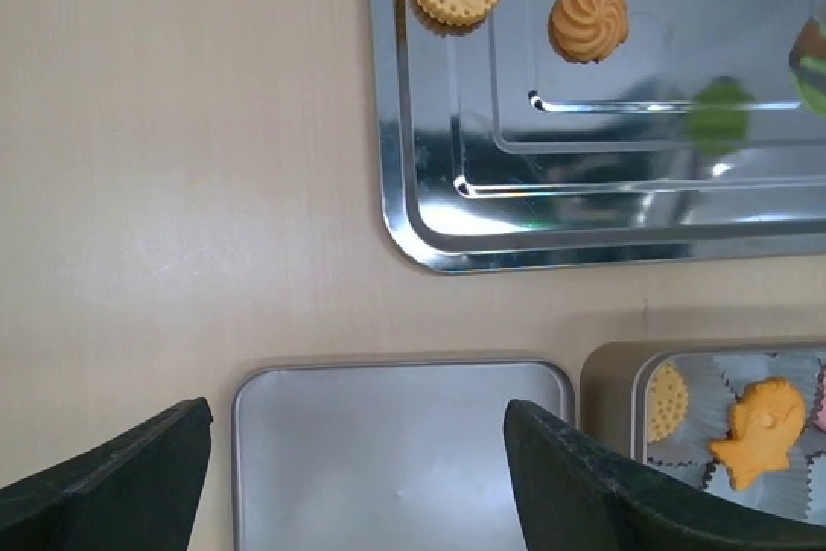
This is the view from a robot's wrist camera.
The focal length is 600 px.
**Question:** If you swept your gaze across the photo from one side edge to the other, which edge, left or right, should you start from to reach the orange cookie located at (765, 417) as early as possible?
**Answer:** right

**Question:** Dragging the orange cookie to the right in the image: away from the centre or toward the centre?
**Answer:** away from the centre

